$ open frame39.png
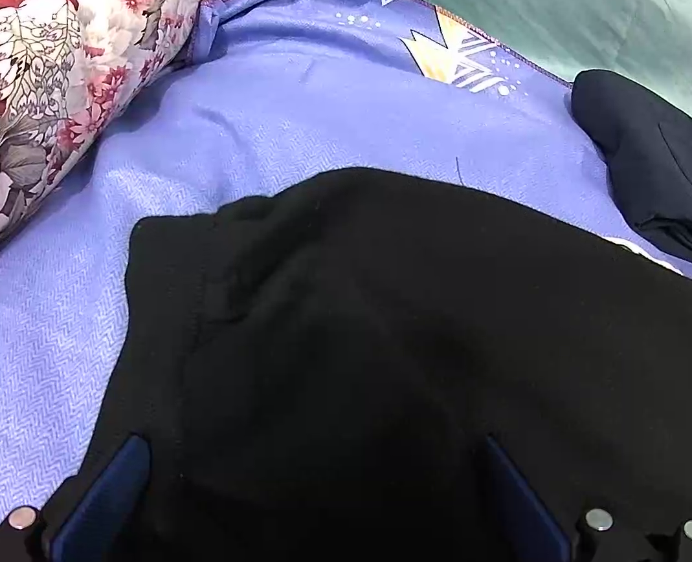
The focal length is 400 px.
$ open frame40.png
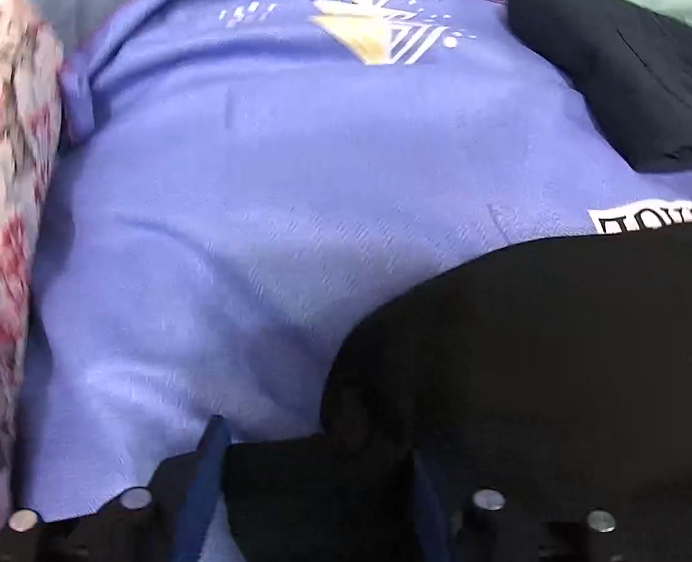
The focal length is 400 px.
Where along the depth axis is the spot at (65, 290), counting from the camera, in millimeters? 163 millimeters.
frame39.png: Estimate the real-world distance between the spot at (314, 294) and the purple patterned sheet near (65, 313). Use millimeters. 100 millimeters.
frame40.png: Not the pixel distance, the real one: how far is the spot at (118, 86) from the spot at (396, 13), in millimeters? 192 millimeters.
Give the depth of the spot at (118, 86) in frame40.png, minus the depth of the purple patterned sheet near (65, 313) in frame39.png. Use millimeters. 83 millimeters.
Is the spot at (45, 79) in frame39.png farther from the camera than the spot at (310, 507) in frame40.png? Yes.
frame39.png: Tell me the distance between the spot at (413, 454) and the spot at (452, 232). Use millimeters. 79 millimeters.
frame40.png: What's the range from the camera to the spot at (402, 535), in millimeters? 99 millimeters.
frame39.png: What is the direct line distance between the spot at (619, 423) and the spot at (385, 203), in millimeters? 115 millimeters.
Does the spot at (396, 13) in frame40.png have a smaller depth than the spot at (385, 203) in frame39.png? No.
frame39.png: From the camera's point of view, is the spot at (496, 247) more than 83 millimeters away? Yes.
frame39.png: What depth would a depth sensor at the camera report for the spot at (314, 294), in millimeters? 120 millimeters.
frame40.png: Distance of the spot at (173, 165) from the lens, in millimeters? 183 millimeters.
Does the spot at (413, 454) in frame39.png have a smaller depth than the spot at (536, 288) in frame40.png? Yes.
